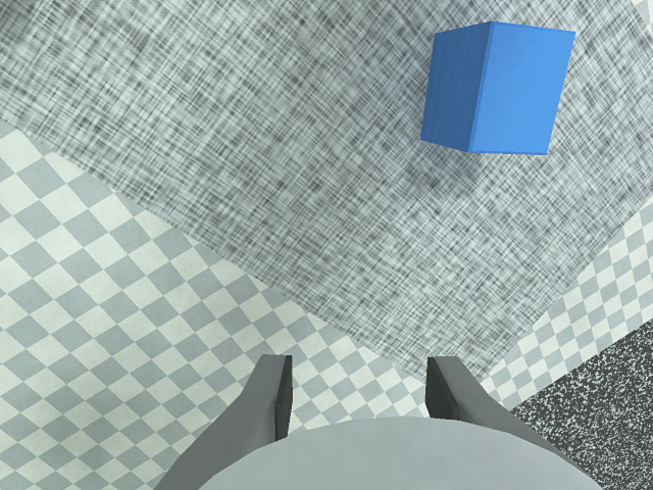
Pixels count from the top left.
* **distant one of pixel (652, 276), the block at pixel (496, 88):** pixel (652, 276)
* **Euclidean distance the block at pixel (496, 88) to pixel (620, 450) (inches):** 81.1
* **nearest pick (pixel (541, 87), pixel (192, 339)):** pixel (541, 87)
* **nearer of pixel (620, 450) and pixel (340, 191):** pixel (340, 191)
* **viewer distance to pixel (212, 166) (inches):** 9.2
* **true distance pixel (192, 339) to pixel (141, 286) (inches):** 1.8
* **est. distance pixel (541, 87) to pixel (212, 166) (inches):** 6.8
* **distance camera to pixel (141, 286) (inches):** 9.7
